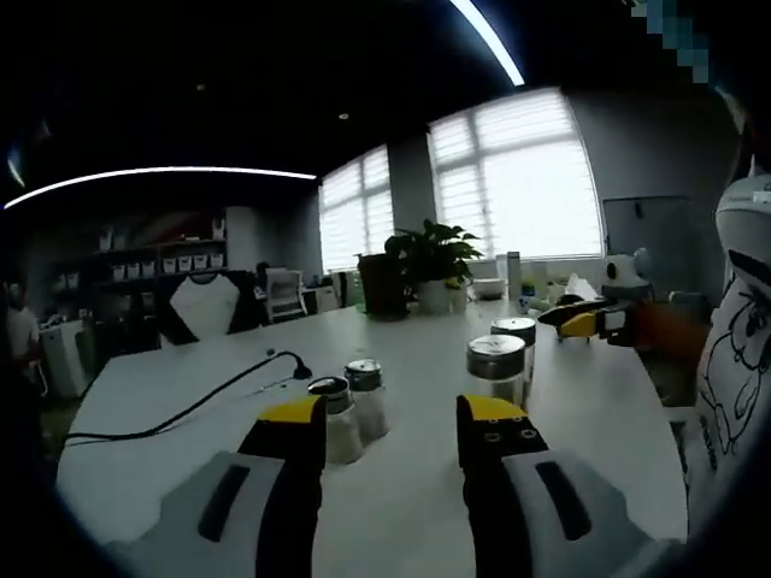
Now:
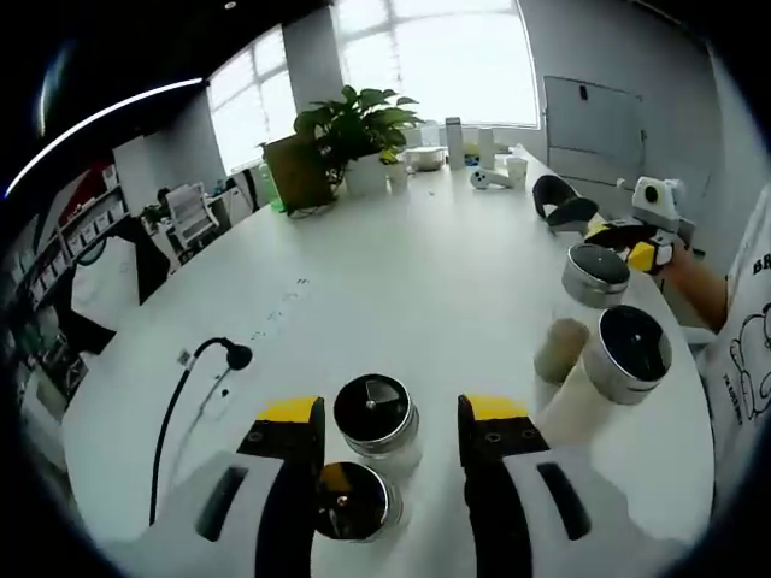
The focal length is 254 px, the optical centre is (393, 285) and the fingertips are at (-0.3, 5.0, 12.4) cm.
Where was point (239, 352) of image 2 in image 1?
[304, 368]
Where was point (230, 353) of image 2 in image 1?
[298, 368]
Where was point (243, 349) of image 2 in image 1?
[308, 369]
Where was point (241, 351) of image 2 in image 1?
[306, 368]
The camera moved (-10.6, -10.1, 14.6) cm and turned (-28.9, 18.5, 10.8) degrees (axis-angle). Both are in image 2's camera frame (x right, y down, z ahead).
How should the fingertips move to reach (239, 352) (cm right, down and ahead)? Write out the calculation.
Match in image 1: (304, 368)
Lens distortion: large, but it mostly cancels out here
Corrected for the turn = (304, 368) rotated by (28.9, -18.5, -10.8) degrees = (212, 265)
Shift in y = 265 - 352 = -87 px
Pixels from centre = 265 - 285 = -20 px
Depth = (focal length * move down - pixels from centre * move ahead) / shift = (254 * (-10.1) - (-20) * 14.6) / (-87) = (-2565.4 - (-292)) / (-87) = -2273.4 / (-87) = 26.1 cm
Right of the camera ≈ -18.8 cm
Down from the camera ≈ 8.1 cm
Offset = (right, down, depth) - fingertips = (-18.8, 8.1, 26.1) - (-0.3, 5.0, 12.4) = (-18.5, 3.1, 13.7) cm
Between the fingers? no
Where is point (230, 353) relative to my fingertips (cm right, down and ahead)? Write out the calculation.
Match in image 1: (298, 368)
Lens distortion: large, but it mostly cancels out here
Corrected for the turn = (298, 368) rotated by (28.9, -18.5, -10.8) degrees = (204, 266)
Shift in y = 266 - 353 = -87 px
Pixels from centre = 266 - 285 = -19 px
Depth = (focal length * move down - pixels from centre * move ahead) / shift = (254 * (-10.1) - (-19) * 14.6) / (-87) = (-2565.4 - (-277.4)) / (-87) = -2288 / (-87) = 26.3 cm
Right of the camera ≈ -20.4 cm
Down from the camera ≈ 8.5 cm
Offset = (right, down, depth) - fingertips = (-20.4, 8.5, 26.3) - (-0.3, 5.0, 12.4) = (-20.1, 3.5, 13.9) cm
Between the fingers? no
